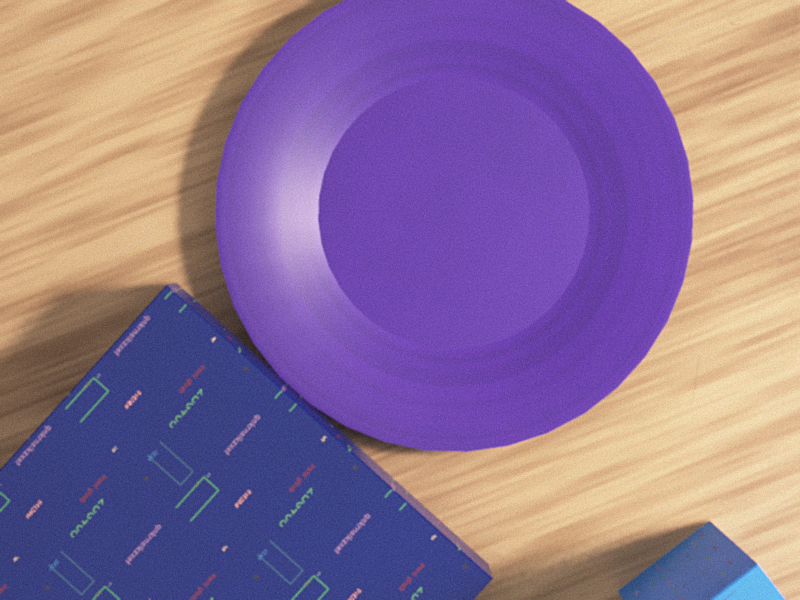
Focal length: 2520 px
Query: How far does the camera sit from the plate at column 454, row 217, in centimeters?
Result: 125 centimeters
Query: Can you measure the point at column 459, row 74 to the plate at column 454, row 217, in centimeters?
Result: 7 centimeters
Query: please estimate depth for the point at column 287, row 453
(Unit: centimeters)
Result: 120 centimeters
Query: Is the point at column 734, row 546 less than 210 centimeters out from the lens? Return a boolean.
Result: true
Query: Quick one: depth of the point at column 459, row 74, in centimeters?
Result: 125 centimeters
Query: How far away from the viewer does the point at column 134, row 346 sit, in centimeters?
Result: 120 centimeters
Query: the point at column 182, row 516 further than 75 centimeters from cam
Return a boolean.
Result: true
